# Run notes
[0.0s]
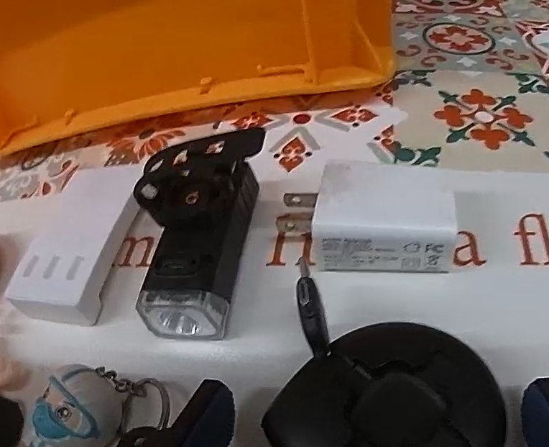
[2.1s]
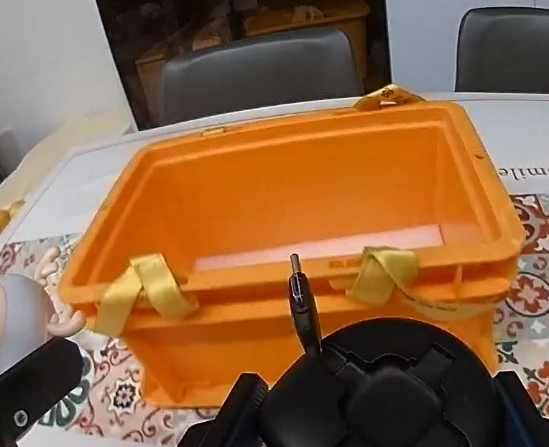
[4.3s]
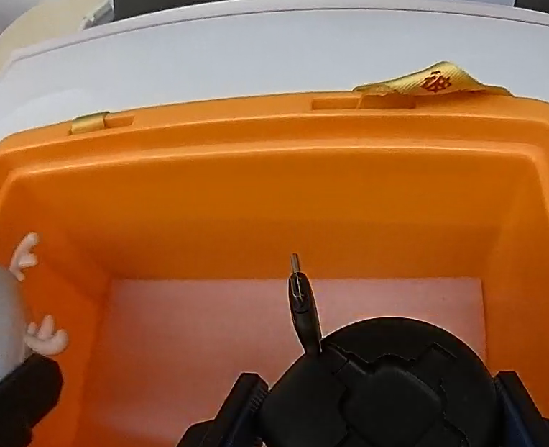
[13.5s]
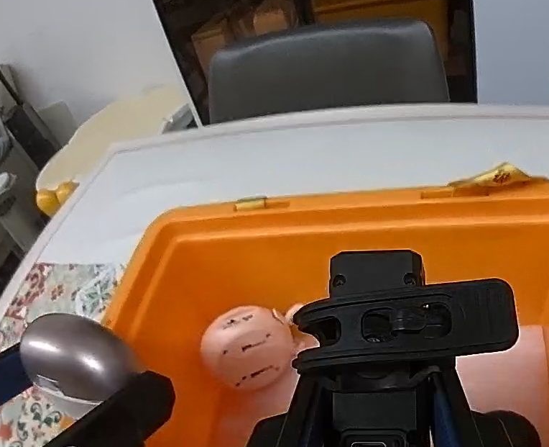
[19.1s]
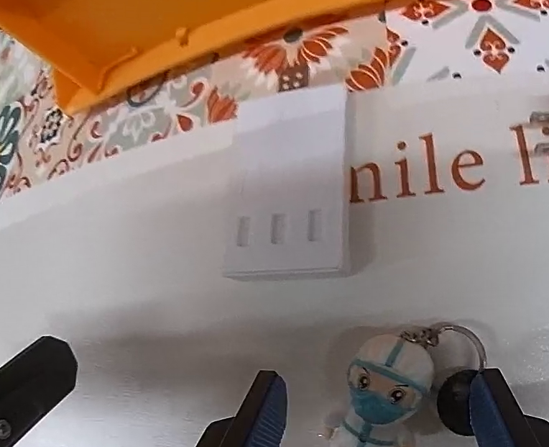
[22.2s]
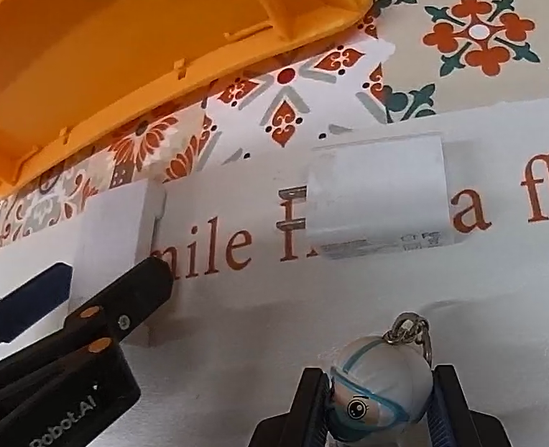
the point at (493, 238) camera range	5 inches.
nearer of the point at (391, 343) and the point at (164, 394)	The point at (391, 343).
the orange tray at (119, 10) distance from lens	7 inches.
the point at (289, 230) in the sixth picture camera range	7 inches.
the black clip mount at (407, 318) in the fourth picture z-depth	3 inches.
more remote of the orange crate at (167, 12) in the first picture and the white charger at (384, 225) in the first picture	The orange crate.
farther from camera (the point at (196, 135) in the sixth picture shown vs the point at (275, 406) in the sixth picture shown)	The point at (196, 135) in the sixth picture shown.
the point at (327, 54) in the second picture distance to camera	28 inches.
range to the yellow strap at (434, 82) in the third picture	5 inches.
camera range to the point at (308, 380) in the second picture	4 inches.
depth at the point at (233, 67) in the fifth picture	9 inches.
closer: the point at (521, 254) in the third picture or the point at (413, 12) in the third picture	The point at (521, 254) in the third picture.
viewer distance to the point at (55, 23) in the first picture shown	8 inches.
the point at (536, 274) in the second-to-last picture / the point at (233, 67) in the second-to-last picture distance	7 inches.
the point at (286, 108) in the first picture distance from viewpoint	9 inches.
